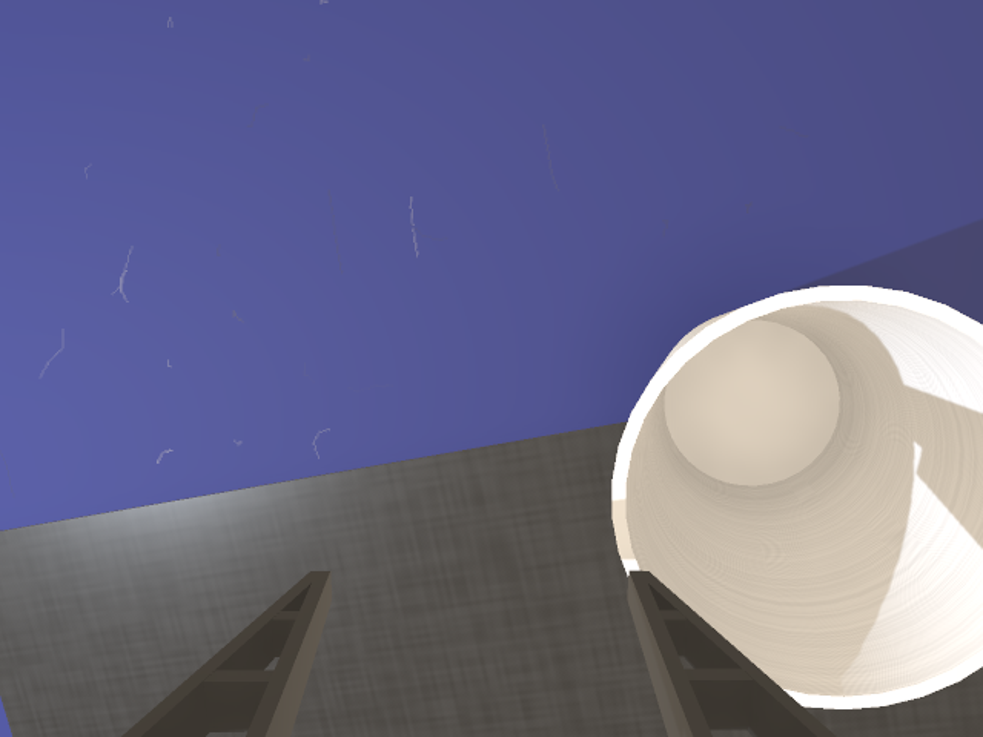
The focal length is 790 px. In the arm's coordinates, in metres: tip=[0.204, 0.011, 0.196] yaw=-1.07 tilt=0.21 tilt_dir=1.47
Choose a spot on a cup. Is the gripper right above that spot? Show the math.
Cup: pixel (819, 490)
Going straight down, the gripper lands at: (539, 444)
Error right in the picture ≈ 0.094 m
Error up in the picture ≈ -0.006 m
Picture right, in the arm's axes = (cos(yaw), sin(yaw)) = (cos(-1.07), sin(-1.07)) = (0.480, -0.877)
Picture up, in the arm's axes = (-sin(yaw), cos(yaw)) = (0.877, 0.480)
Move = error right · picture right + error up · picture up = 0.094 · (0.480, -0.877) + (-0.006) · (0.877, 0.480) = (0.040, -0.085) m
New position = tip + move = (0.204, 0.011) + (0.040, -0.085) = (0.244, -0.074) m
Length of the move = √(0.040² + (-0.085)²) = 0.094 m
Lined up (within 0.02 m)? 0.094 ≥ 0.02, so no
